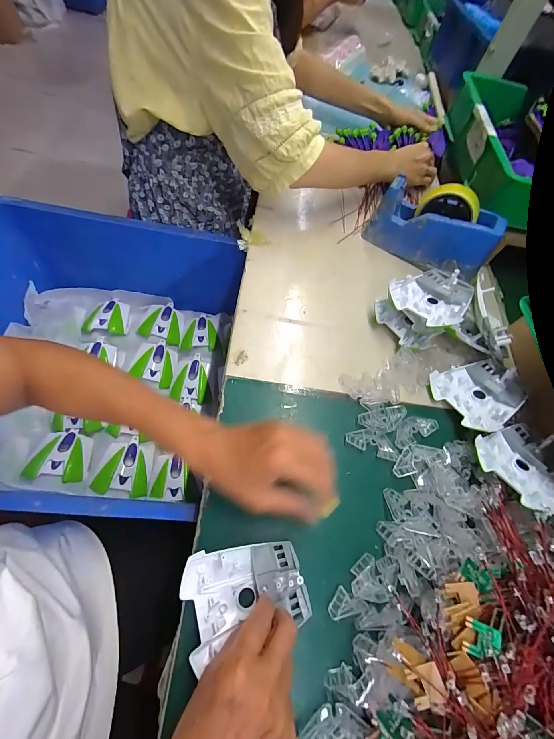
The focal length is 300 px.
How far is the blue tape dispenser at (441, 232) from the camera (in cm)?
51.2
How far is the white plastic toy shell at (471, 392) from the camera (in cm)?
40.7
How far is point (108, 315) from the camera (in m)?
0.673
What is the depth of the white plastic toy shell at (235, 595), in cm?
28.9
